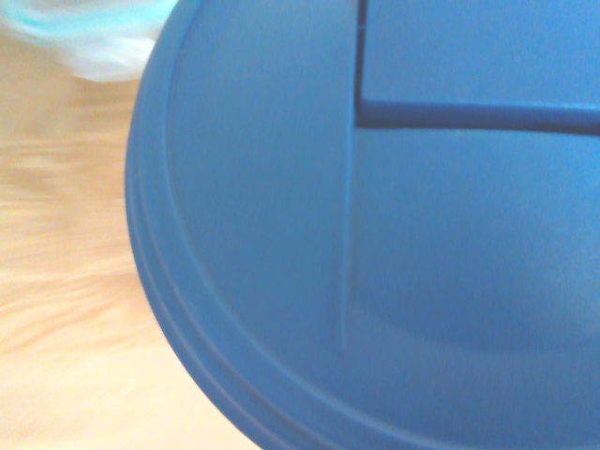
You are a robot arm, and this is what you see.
Q: How far off is the spot at pixel (14, 109) from whoever took this picture? Answer in a sentence.
A: From where the picture was taken, the spot at pixel (14, 109) is about 38.7 cm away.
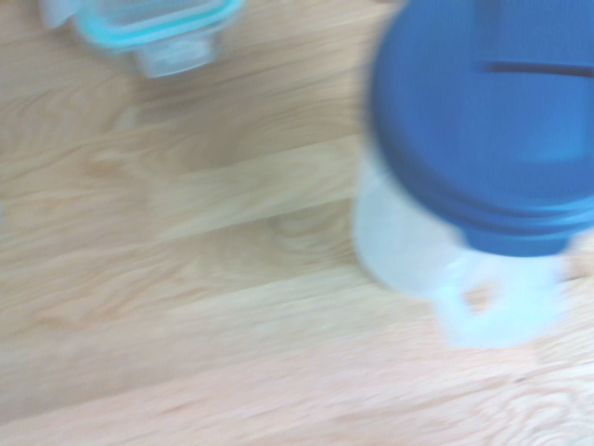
Q: How far off is the spot at pixel (371, 86) from whoever took this picture? Answer in a sentence.
A: From where the picture was taken, the spot at pixel (371, 86) is about 23.2 cm away.
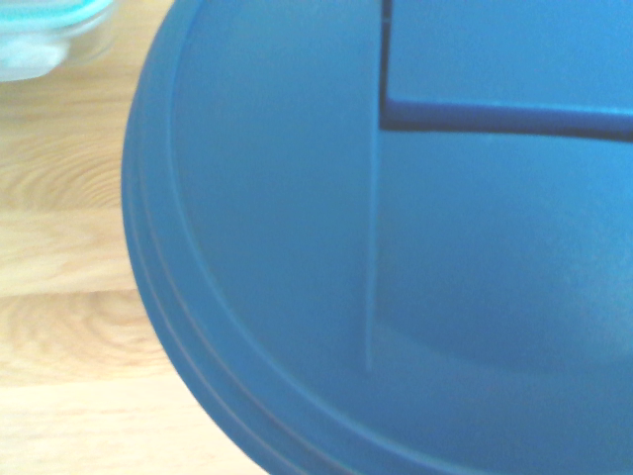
Q: How far off is the spot at pixel (92, 208) from whoever took this picture? Answer in a sentence.
A: From where the picture was taken, the spot at pixel (92, 208) is about 36.1 cm away.
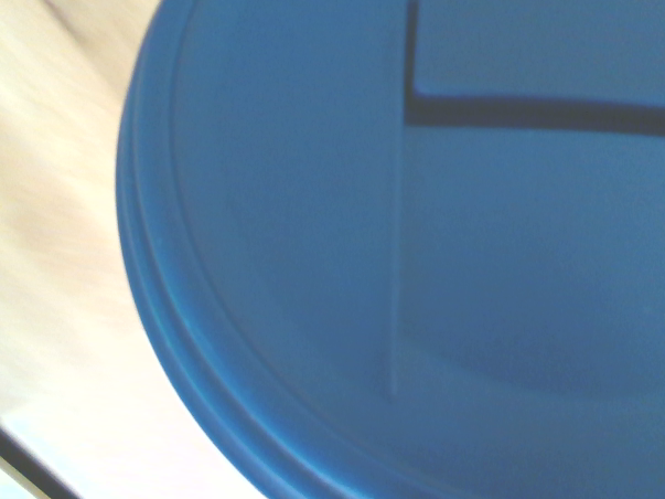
Q: How far off is the spot at pixel (66, 135) from whoever took this picture? Answer in a sentence.
A: From where the picture was taken, the spot at pixel (66, 135) is about 38.9 cm away.
